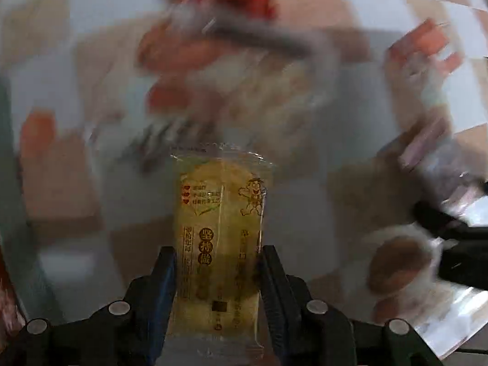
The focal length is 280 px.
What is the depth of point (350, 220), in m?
0.167
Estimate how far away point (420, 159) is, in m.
0.165
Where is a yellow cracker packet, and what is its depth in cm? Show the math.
Location: (219, 207)
Edge pixels: (176, 240), (259, 248)
Size in the image = √((259 - 176)² + (248 - 240)²) = 83 px
True size ≈ 3.5 cm
Distance = focal length · true size / size in the image = 280 · 3.5 / 83 = 11.8 cm
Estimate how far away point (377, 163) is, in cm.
16.8
